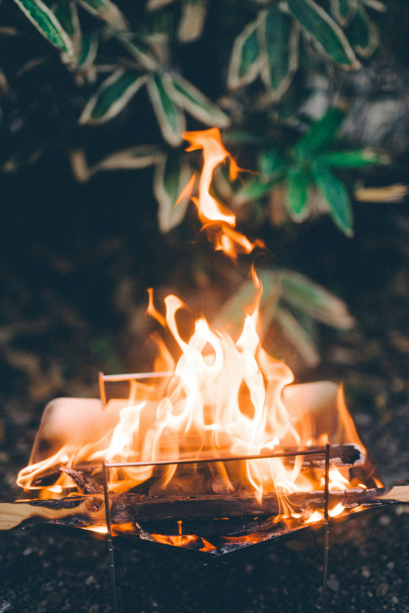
Across, is the fire seen at (207, 404) bigger than 0.2 meters? Answer: Yes.
how long the fire seen at (207, 404) in real life
In meters, please. Roughly is fine. Answer: 0.44 meters.
Estimate the camera's range to the fire seen at (207, 404). In meters, please. Roughly is fine. Answer: 0.60 meters.
Whats the length of the log seen at (307, 463)
In meters, please. Roughly is fine. Answer: 0.32 meters.
Can you tell how far the metal bar seen at (222, 459) is from the camera (meters)? Roughly is fine. Answer: 0.44 meters.
How far from the camera would you say the log seen at (307, 463) is (meters)? Roughly is fine. Answer: 0.53 meters.
